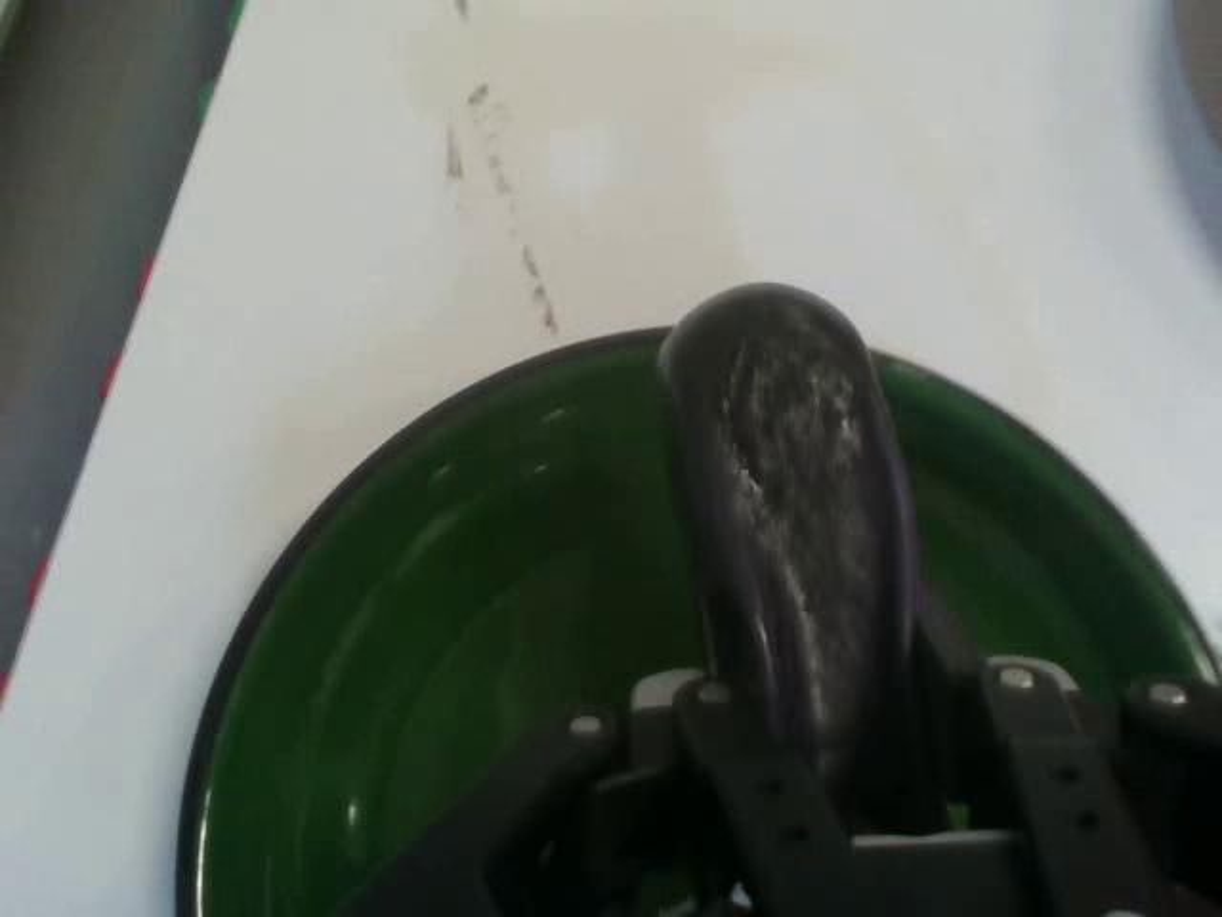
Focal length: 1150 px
- green plate position in the image: [438, 631]
- the eggplant at pixel [800, 514] actual length: 3.0in.
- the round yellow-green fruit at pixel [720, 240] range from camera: No round yellow-green fruit in view.
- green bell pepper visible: 0.
